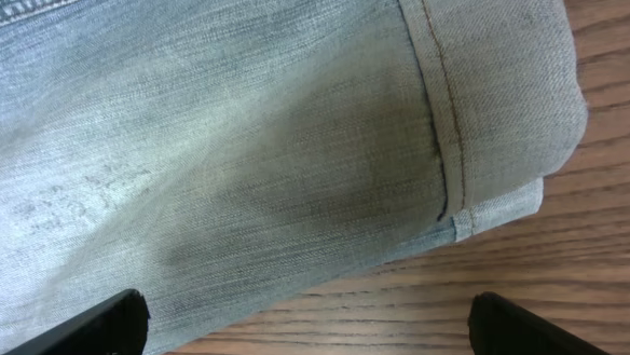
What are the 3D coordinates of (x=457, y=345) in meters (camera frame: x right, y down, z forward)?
(0.064, 0.076, 0.157)

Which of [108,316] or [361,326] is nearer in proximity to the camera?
[108,316]

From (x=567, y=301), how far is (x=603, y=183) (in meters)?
0.051

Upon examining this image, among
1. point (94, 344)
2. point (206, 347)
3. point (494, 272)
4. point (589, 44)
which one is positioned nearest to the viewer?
point (94, 344)

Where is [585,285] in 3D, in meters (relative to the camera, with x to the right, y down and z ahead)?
(0.111, 0.044, 0.145)

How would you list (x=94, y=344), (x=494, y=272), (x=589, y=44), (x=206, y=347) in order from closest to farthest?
(x=94, y=344), (x=589, y=44), (x=494, y=272), (x=206, y=347)

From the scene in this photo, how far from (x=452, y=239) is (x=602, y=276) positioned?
0.063m

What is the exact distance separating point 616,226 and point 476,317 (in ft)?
0.296

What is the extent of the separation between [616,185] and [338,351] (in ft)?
0.444

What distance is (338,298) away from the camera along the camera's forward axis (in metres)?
0.161

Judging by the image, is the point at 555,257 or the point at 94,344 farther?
the point at 555,257

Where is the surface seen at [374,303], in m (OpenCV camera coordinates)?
(0.027, 0.057, 0.159)

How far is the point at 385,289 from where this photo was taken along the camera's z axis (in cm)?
15.7

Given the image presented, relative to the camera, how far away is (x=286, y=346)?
0.169 m

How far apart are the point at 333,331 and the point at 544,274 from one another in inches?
3.71

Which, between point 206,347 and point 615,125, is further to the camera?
point 206,347

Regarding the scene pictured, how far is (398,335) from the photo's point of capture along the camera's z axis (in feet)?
0.525

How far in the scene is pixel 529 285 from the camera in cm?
14.8

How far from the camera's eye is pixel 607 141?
0.438 feet

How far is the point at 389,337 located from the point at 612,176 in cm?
11.2

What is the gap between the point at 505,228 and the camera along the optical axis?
0.145 m

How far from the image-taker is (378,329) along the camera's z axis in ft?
0.528

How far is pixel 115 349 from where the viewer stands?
7.9 cm
